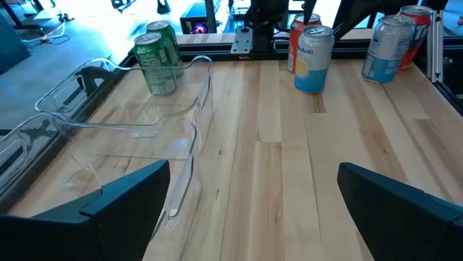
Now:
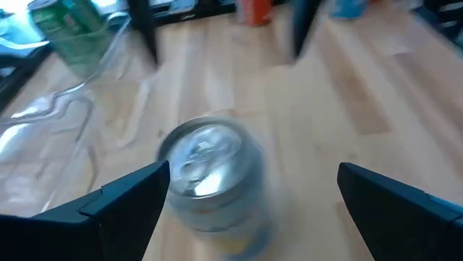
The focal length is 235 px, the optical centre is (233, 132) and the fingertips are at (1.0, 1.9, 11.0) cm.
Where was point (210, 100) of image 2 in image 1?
[261, 131]
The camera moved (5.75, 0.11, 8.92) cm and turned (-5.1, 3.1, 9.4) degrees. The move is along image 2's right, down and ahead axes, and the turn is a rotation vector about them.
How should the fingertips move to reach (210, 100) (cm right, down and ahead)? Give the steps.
In image 1: (261, 131)
Lens distortion: small
Without the rotation = (261, 131) rotated by (5.1, -3.1, -9.4) degrees = (246, 107)
Shift in x = 246 - 210 = 36 px
Pixels from centre = 246 - 233 = 13 px
Depth = (focal length × move right - pixels from centre × move ahead) / shift = (235 × 5.75 - 13 × 8.92) / 36 = (1351.25 - 115.96) / 36 = 1235.29 / 36 = 34.3 cm
Right of the camera = (x - centre x) × depth / focal length = (210 - 233) × 34.3 / 235 = -3.4 cm
Down from the camera = (y - centre y) × depth / focal length = (100 - 132) × 34.3 / 235 = -4.7 cm
Offset = (right, down, depth) - fingertips = (-3.4, -4.7, 34.3) - (1.0, 1.9, 11.0) = (-4.4, -6.6, 23.3) cm
Would the fingertips close on that exact spot? no
